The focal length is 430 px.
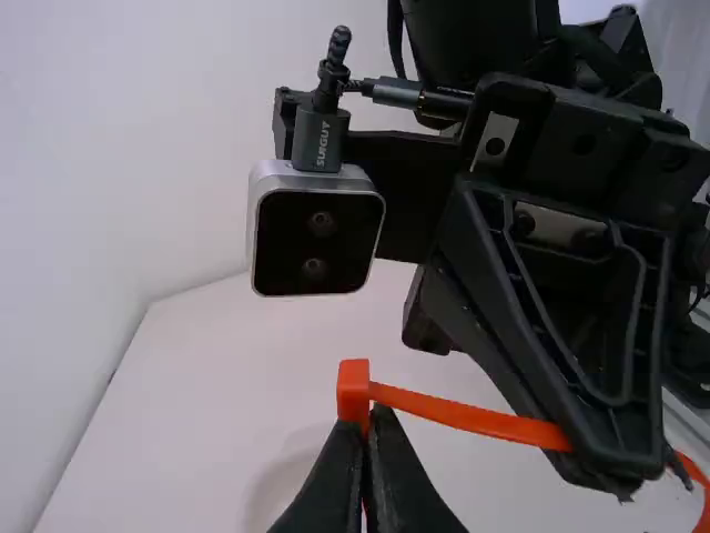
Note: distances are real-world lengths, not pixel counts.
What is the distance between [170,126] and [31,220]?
27.6cm

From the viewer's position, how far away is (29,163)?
28.35 inches

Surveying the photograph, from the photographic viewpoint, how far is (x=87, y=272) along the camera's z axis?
769 mm

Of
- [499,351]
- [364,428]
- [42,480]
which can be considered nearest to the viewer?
[364,428]

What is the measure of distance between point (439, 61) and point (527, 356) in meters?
0.15

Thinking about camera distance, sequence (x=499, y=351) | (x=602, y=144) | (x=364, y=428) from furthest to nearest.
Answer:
(x=602, y=144), (x=499, y=351), (x=364, y=428)

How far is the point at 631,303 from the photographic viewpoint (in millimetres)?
109

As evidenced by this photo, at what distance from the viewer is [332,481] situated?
63 millimetres

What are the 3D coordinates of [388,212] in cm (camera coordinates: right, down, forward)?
(0.9, -2.1, 16.1)

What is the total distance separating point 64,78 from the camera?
2.368ft

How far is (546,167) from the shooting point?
0.13m

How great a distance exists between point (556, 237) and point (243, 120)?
79.0 cm

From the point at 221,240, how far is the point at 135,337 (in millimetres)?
250

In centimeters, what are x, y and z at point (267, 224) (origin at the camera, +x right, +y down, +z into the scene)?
(-3.0, -1.4, 13.4)

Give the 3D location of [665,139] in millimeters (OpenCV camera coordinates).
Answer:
(83, -36, 119)

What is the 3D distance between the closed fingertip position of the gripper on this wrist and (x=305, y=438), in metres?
0.38

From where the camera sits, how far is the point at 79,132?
762 mm

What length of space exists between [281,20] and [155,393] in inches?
25.66

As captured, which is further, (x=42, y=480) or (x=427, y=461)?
(x=42, y=480)

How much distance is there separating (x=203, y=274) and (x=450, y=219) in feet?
2.90

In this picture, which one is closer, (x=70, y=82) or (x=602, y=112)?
(x=602, y=112)

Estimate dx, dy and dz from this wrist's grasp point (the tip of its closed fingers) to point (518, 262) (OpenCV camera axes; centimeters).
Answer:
(3.9, -3.7, 1.6)

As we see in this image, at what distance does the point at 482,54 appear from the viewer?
186mm

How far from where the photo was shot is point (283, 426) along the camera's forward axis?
0.52 m

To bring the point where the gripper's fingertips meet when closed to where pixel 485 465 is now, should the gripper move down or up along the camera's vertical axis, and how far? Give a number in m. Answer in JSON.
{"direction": "down", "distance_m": 0.150}

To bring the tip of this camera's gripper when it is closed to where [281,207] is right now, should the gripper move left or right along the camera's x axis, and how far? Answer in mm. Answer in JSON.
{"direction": "left", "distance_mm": 26}

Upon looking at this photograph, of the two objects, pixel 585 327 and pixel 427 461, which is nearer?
pixel 585 327
